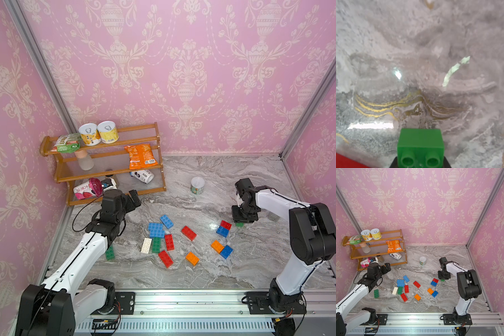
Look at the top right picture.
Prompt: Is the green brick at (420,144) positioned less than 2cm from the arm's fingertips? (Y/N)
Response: N.

